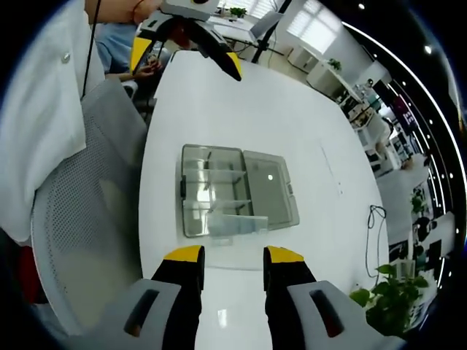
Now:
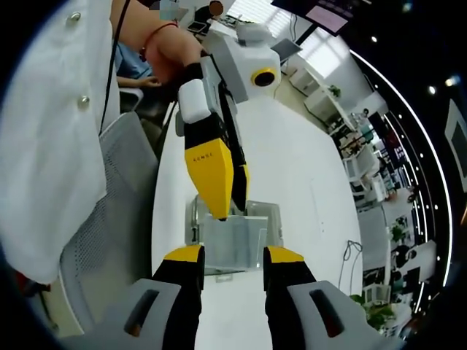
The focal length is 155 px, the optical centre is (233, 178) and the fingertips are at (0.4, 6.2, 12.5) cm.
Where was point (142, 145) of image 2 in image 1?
[128, 109]
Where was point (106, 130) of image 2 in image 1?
[89, 92]
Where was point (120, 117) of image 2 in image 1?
[103, 82]
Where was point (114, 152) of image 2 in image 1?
[98, 113]
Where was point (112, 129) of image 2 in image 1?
[94, 91]
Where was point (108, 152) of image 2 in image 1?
[90, 110]
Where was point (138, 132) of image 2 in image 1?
[122, 96]
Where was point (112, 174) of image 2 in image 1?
[96, 136]
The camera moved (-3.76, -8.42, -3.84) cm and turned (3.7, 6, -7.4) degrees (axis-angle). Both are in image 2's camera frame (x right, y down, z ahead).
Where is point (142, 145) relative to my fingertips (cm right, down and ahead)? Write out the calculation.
Same point in image 1: (128, 109)
Lens distortion: too large to triangulate
Depth by eye ≈ 24.9 cm
Right of the camera ≈ -17.1 cm
Down from the camera ≈ -6.2 cm
From the fingertips = (right, down, depth) - fingertips = (-17.1, -6.2, 24.9) - (0.4, 6.2, 12.5) = (-17.5, -12.4, 12.4) cm
Would closing now pinch that exact spot? no
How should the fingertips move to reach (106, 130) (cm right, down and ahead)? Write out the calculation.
Same point in image 1: (89, 92)
Lens distortion: too large to triangulate
Depth by eye ≈ 15.1 cm
Right of the camera ≈ -17.6 cm
Down from the camera ≈ -6.7 cm
From the fingertips = (right, down, depth) - fingertips = (-17.6, -6.7, 15.1) - (0.4, 6.2, 12.5) = (-18.0, -12.9, 2.6) cm
Would closing now pinch that exact spot? no
